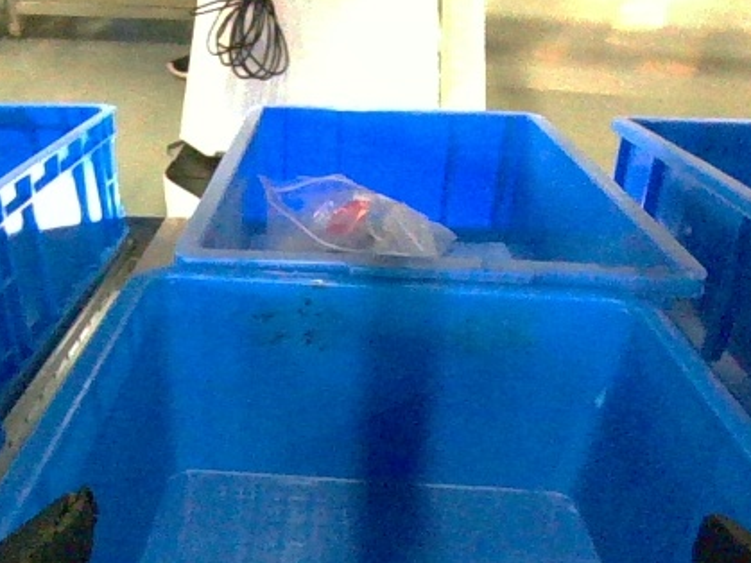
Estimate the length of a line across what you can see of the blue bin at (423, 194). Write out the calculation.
Real size: about 35.0 cm
Endpoints: (213, 181), (642, 209)
Apparent size = sqrt((642 - 213)^2 + (209 - 181)^2) = 430 px
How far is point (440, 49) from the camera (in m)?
1.171
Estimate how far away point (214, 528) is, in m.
0.479
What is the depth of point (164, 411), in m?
0.479
